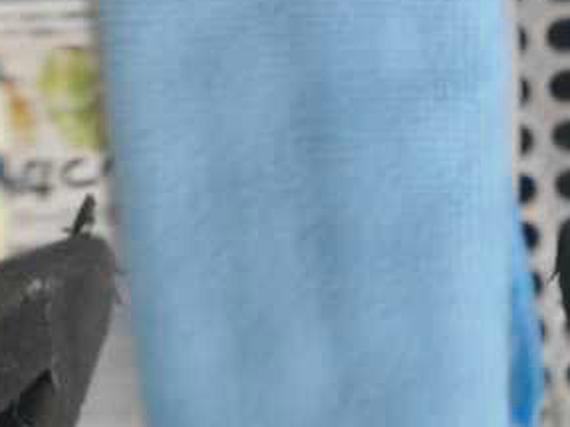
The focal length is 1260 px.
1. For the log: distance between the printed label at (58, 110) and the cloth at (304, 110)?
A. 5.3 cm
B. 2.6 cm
A
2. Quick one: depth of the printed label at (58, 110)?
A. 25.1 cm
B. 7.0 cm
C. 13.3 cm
A
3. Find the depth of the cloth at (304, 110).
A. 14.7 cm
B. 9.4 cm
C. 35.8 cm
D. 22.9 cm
D
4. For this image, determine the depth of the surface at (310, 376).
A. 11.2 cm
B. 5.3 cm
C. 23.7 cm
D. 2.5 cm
C
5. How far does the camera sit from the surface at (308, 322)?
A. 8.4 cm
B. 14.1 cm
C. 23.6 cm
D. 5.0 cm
C
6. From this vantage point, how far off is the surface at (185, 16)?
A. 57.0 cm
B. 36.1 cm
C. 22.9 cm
C
